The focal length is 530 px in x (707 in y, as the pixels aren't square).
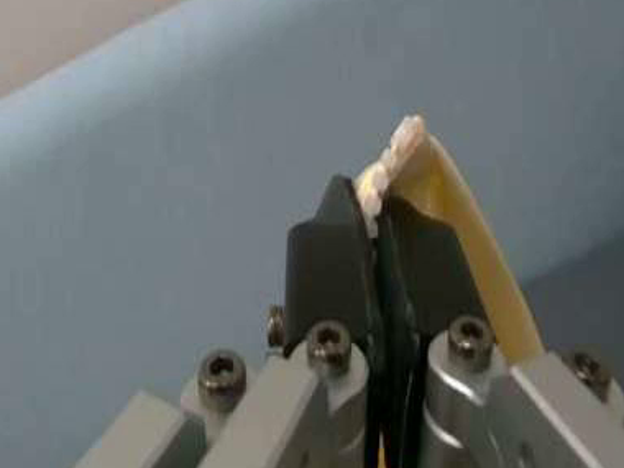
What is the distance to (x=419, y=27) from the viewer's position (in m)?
0.535

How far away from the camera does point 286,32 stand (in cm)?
52.5

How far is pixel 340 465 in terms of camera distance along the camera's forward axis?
0.091 metres

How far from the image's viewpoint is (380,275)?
0.387ft

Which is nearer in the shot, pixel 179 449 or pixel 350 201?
pixel 179 449

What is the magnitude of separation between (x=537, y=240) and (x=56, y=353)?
1.846 ft

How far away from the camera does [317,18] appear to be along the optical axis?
1.719 ft

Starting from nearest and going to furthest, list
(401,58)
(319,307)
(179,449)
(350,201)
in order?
(179,449) → (319,307) → (350,201) → (401,58)

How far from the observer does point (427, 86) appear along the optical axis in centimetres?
55.4

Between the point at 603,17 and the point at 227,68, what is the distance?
395mm

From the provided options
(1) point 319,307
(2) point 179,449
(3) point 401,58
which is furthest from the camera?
(3) point 401,58

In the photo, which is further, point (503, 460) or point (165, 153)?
point (165, 153)

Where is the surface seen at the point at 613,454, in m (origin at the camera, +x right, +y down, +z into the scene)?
(0.037, 0.020, 0.066)

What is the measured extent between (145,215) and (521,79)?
1.359ft

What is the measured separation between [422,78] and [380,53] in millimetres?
50

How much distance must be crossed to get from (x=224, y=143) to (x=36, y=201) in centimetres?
19.8

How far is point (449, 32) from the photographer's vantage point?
54.0 centimetres

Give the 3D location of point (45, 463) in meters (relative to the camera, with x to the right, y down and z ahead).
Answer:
(-0.321, 0.207, 0.641)

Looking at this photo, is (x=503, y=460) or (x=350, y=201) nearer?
(x=503, y=460)

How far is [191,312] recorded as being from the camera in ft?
1.977

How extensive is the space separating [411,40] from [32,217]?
41.4cm

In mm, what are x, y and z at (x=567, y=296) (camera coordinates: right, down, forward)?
(290, 53, 606)

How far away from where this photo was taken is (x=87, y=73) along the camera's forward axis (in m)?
0.554
